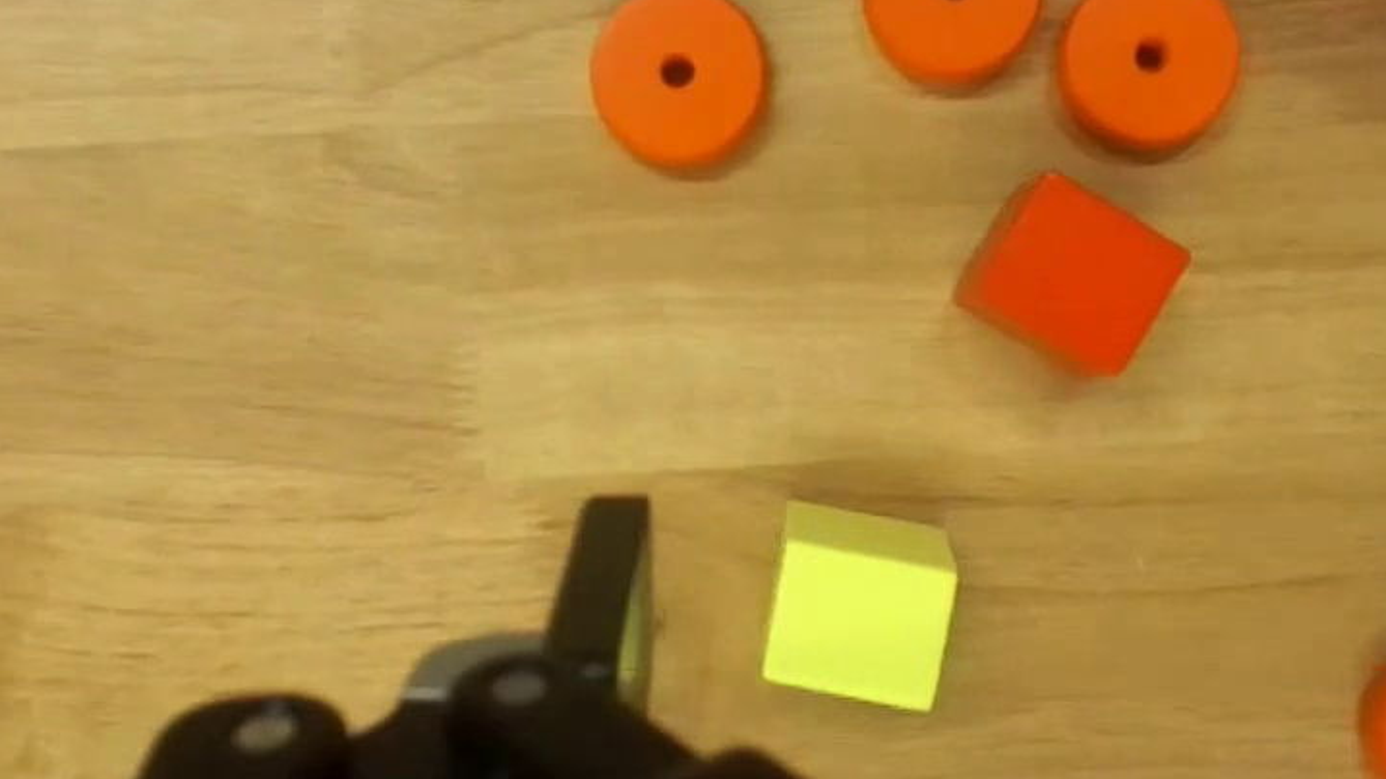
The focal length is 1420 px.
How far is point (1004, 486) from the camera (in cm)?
30.2
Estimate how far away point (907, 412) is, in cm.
30.1
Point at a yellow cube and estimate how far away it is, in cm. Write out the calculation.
Position in the image: (861, 619)
Edges: (844, 696), (878, 516)
Size in the image = √((878 − 844)² + (696 − 516)²) = 183 px
Actual size ≈ 3.8 cm
Distance from the camera = focal length × actual size / size in the image = 1420 × 3.8 / 183 = 29.5 cm
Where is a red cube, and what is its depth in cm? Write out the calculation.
Position in the image: (1079, 275)
Edges: (992, 229), (1153, 326)
Size in the image = √((1153 − 992)² + (326 − 229)²) = 188 px
Actual size ≈ 3.5 cm
Distance from the camera = focal length × actual size / size in the image = 1420 × 3.5 / 188 = 26.4 cm
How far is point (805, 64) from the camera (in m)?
0.30
